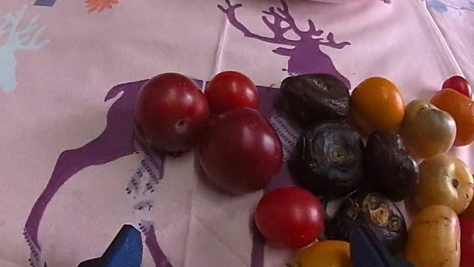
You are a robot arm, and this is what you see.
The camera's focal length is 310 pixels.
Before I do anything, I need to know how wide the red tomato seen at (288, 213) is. approx. 3.1cm
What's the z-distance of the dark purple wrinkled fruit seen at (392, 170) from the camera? approx. 14.7cm
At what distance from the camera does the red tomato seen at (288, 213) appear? approx. 13.4cm
